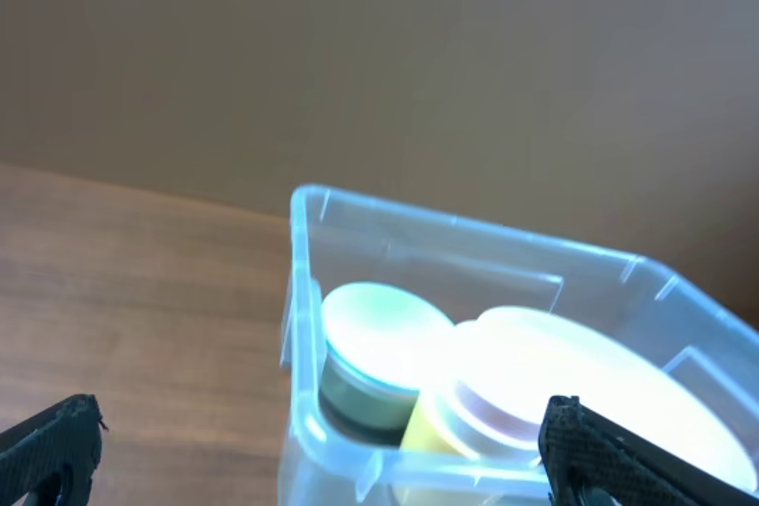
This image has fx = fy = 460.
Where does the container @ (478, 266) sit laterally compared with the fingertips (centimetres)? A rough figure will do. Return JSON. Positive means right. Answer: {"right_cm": 15}
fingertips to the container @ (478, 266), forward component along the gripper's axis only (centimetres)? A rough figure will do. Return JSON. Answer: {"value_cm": 33}
